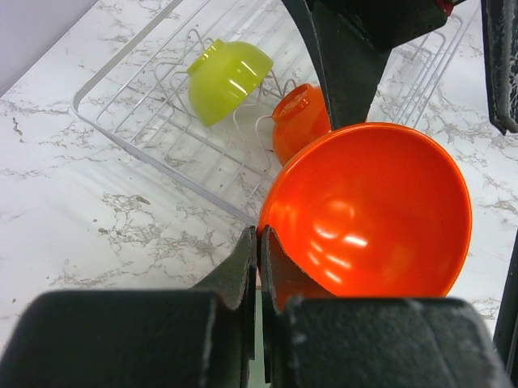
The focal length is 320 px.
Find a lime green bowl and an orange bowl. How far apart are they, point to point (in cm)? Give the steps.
Lime green bowl: at (231, 69), depth ≈ 33.4 cm
Orange bowl: at (367, 209), depth ≈ 18.4 cm
Difference across the image ≈ 17.1 cm
Depth difference = 33.4 − 18.4 = 15.0 cm
Total distance = √(difference across the image² + depth difference²) = √(17.1² + 15.0²) = 22.7 cm
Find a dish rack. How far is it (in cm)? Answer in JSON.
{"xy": [225, 161], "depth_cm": 41.7}
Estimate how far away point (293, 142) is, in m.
0.320
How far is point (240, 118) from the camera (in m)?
0.441
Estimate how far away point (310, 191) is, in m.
0.174
